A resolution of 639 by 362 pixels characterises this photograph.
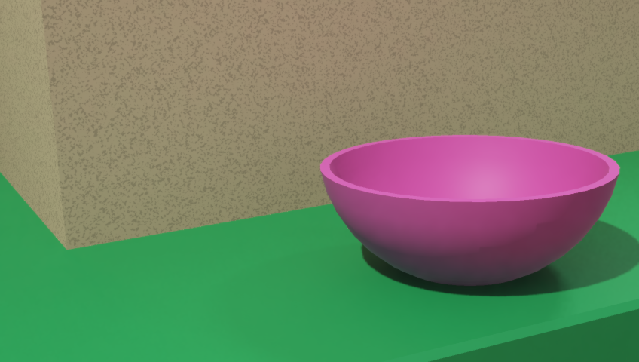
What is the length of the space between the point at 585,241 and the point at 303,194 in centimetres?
11.2

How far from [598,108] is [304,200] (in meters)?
0.162

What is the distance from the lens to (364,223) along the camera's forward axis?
0.253 metres

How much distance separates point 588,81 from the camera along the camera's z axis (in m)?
0.415

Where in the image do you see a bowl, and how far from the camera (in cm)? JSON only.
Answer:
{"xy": [469, 225], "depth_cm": 23.5}

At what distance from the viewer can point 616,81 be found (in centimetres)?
42.3

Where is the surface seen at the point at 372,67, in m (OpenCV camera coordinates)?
(0.022, -0.046, 0.356)

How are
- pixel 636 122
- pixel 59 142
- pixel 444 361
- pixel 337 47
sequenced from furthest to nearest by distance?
pixel 636 122, pixel 337 47, pixel 59 142, pixel 444 361

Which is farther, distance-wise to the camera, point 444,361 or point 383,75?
point 383,75

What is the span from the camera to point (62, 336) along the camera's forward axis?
237 mm

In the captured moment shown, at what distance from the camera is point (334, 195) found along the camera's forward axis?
0.262m

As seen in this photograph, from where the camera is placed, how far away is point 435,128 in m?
0.377

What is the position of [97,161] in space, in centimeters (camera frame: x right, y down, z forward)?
(-7.9, -0.7, 30.9)

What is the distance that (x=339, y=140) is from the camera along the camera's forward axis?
0.355 m

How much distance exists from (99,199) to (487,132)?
6.91 inches

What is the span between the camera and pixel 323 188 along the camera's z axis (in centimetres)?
35.6

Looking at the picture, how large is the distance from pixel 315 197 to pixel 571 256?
11.0 cm

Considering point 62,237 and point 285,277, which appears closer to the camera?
point 285,277
